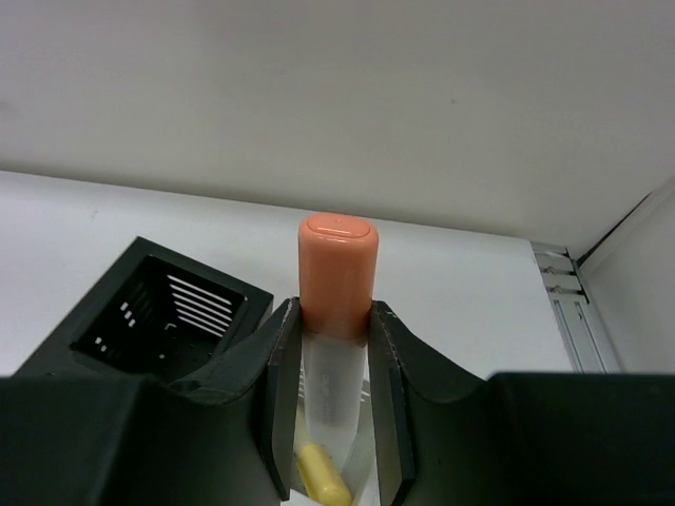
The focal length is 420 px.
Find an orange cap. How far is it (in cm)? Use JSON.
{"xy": [335, 242], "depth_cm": 11.9}
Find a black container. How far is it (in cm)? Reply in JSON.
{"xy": [162, 311], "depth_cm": 33.5}
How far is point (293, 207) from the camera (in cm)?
50.6
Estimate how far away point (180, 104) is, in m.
0.392
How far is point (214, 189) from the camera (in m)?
0.483
